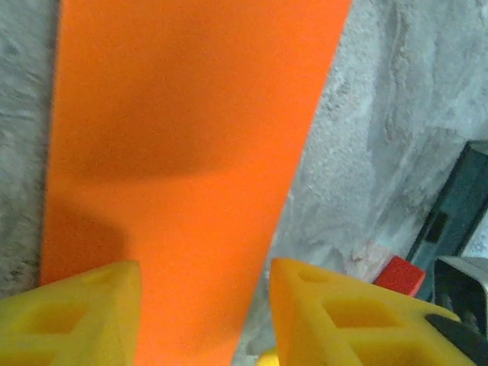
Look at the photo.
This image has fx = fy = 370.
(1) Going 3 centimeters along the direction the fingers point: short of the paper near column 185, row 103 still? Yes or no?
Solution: no
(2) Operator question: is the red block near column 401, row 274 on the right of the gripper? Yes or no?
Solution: yes
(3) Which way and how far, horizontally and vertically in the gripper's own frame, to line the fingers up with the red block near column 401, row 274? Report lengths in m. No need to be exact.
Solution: right 0.19 meters, down 0.20 meters
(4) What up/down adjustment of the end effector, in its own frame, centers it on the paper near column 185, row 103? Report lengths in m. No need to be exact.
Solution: up 0.04 meters
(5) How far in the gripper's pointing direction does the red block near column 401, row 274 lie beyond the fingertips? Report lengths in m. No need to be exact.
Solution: 0.20 meters
